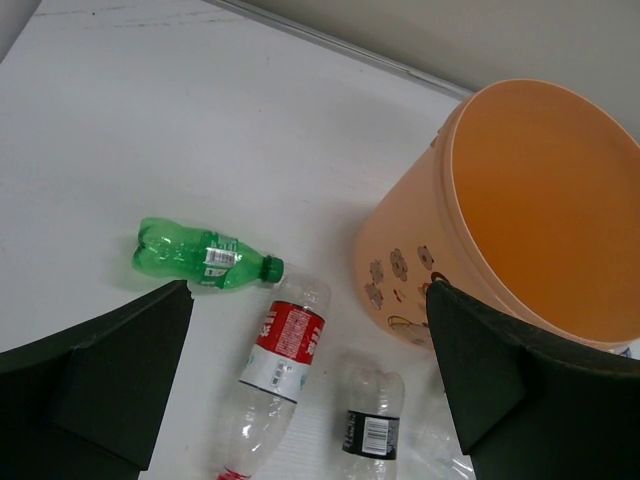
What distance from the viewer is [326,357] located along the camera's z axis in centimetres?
46.0

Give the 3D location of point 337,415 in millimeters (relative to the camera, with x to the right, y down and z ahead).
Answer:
(17, 193, 442)

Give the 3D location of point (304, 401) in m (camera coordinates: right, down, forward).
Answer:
(-0.021, 0.175, 0.437)

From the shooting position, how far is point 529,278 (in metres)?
0.46

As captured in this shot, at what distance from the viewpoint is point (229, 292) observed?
17.80 inches

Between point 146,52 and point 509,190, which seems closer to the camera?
point 509,190

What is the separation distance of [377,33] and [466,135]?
1.179 feet

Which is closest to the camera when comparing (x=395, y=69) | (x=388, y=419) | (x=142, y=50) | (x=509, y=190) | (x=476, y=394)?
(x=476, y=394)

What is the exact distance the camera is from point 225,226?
476mm

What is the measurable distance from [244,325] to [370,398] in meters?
0.16

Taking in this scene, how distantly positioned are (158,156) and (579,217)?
1.595 feet

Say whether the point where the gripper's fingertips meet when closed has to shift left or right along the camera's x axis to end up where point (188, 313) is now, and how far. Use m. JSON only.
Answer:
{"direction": "left", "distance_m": 0.045}

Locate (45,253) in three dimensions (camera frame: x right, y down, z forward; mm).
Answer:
(-295, 8, 412)

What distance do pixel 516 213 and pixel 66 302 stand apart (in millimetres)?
513

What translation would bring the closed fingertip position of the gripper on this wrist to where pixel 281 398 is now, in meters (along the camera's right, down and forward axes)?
(-0.034, 0.132, 0.229)

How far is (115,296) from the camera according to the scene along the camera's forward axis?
16.43 inches

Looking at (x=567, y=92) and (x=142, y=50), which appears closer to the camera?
(x=567, y=92)

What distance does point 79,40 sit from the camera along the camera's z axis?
500 mm

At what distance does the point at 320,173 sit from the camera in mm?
538

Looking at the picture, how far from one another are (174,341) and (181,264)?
0.909 ft

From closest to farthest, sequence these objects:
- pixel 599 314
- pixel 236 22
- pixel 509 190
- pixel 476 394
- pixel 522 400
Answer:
1. pixel 522 400
2. pixel 476 394
3. pixel 599 314
4. pixel 509 190
5. pixel 236 22

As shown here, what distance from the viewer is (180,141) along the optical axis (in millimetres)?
495

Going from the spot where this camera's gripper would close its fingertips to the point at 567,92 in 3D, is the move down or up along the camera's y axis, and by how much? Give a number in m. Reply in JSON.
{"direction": "up", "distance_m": 0.156}

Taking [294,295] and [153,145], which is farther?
[153,145]

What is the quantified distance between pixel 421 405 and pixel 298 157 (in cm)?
35.6

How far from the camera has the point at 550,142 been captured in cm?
39.4

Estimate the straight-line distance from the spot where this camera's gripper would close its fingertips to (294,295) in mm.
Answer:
271
